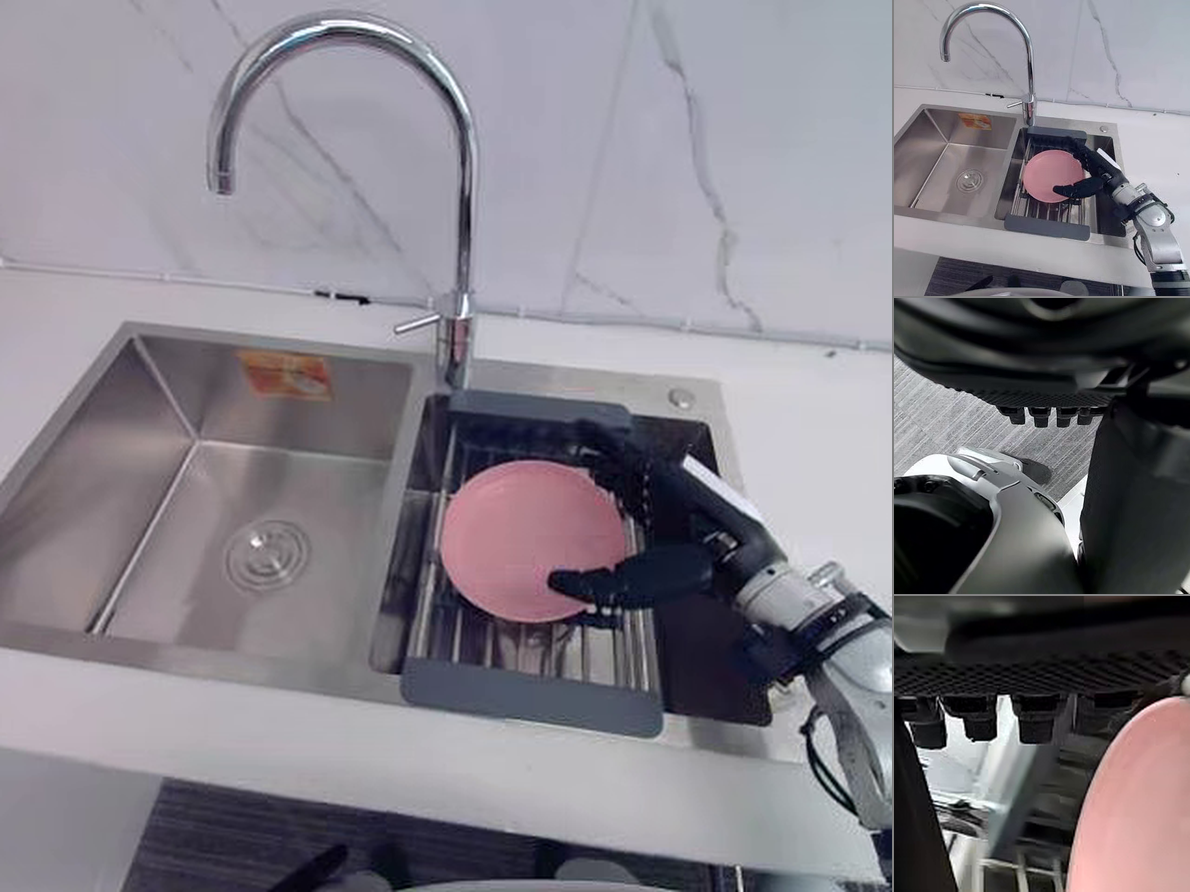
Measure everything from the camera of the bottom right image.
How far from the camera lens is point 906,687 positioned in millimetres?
79

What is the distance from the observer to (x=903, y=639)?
0.189 feet

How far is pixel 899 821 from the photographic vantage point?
53 mm

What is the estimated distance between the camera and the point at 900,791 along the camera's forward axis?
0.055 m

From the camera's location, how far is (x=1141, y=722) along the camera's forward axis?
0.825 feet
